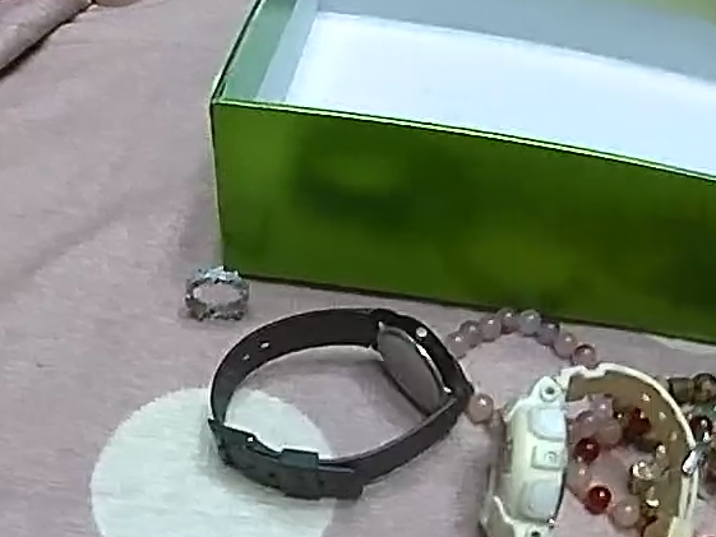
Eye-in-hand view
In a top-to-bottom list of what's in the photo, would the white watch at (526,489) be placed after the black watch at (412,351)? Yes.
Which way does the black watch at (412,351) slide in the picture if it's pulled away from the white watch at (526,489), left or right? Left.
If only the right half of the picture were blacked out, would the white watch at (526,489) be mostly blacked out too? Yes.
